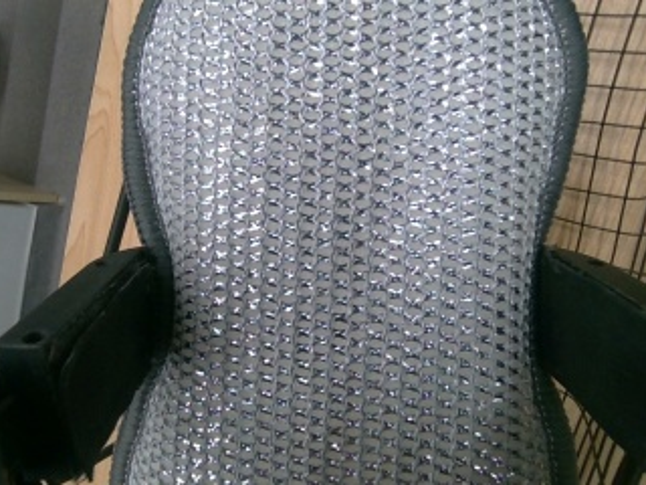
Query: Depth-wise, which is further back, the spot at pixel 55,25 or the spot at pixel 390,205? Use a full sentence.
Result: Between the spot at pixel 55,25 and the spot at pixel 390,205, the object deeper in the scene is the spot at pixel 55,25.
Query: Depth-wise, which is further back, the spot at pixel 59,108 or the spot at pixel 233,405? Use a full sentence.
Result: Between the spot at pixel 59,108 and the spot at pixel 233,405, the object deeper in the scene is the spot at pixel 59,108.
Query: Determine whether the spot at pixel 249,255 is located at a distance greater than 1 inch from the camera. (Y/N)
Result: Y
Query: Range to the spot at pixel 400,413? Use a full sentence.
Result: The spot at pixel 400,413 lies at roughly 3.2 inches from the camera.
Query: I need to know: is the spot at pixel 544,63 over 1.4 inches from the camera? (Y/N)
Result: Y
